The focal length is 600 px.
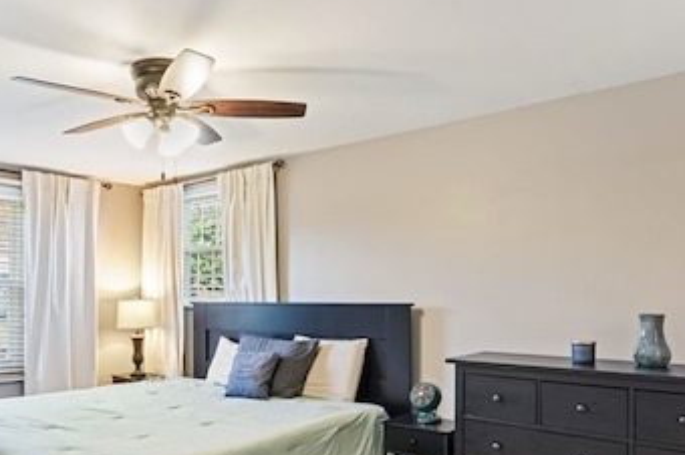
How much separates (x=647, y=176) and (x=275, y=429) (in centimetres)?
233

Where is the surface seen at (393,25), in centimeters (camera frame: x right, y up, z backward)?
(19, 81, -263)

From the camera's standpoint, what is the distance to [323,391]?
13.0 ft

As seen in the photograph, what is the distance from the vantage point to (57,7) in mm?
2315

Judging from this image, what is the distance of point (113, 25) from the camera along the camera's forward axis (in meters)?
2.47

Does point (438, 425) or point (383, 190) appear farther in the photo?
point (383, 190)

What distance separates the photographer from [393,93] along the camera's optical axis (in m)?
3.47

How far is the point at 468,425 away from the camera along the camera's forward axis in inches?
125

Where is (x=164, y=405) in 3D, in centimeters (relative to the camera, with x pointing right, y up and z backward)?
(-112, -112, -358)

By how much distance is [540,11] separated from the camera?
2.59 m

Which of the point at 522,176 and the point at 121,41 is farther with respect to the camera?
the point at 522,176

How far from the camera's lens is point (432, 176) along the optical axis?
4110mm

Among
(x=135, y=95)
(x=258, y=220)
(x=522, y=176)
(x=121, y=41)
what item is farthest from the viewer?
(x=258, y=220)

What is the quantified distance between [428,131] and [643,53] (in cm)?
138

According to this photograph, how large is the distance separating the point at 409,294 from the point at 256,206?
1.52 m

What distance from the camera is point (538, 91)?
3.53m

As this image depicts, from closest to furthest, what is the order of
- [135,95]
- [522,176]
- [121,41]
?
[121,41], [135,95], [522,176]

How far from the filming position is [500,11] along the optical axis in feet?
8.44

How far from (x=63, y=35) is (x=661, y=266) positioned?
10.0 feet

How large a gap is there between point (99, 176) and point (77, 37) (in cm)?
301

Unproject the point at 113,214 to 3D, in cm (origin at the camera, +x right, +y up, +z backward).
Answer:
(-219, 12, -560)

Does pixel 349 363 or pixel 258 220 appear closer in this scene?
pixel 349 363

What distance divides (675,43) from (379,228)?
6.49 ft
